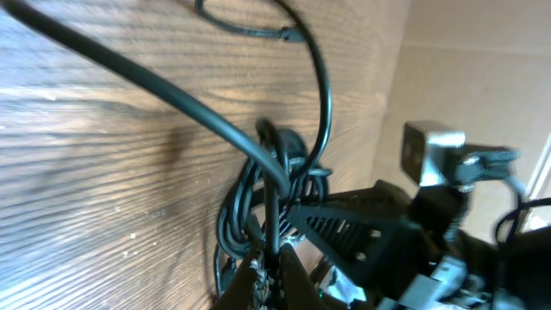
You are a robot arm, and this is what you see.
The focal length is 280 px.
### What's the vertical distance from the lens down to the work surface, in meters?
About 0.132 meters

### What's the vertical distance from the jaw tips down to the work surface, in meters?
About 0.097 meters

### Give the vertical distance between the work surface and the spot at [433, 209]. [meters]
About 0.151 meters

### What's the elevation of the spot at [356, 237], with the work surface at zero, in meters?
About 0.107 meters

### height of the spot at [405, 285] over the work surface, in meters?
About 0.146 meters

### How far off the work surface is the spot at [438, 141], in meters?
About 0.140 meters

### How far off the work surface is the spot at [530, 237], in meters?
About 0.212 meters

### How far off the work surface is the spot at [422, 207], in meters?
About 0.144 meters

